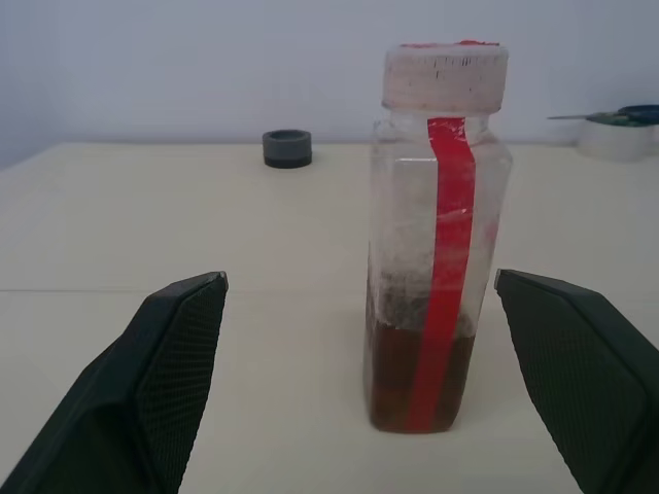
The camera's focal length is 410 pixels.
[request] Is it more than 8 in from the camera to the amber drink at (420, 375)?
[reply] Nope.
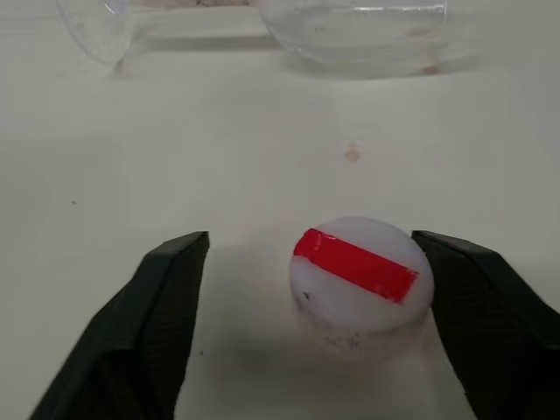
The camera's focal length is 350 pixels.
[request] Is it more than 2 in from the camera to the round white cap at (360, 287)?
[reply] Yep.
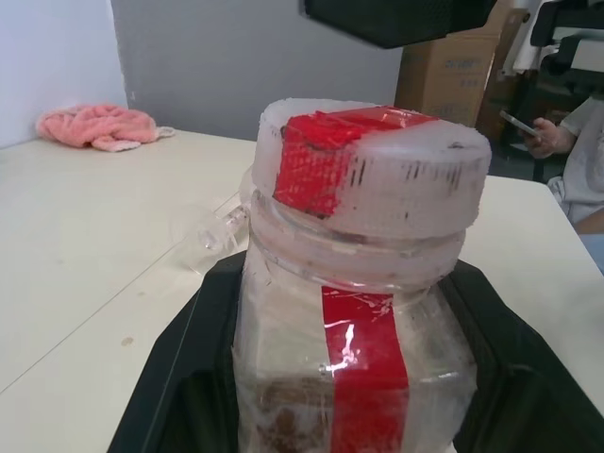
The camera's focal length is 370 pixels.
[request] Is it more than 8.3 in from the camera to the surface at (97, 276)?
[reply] Yep.
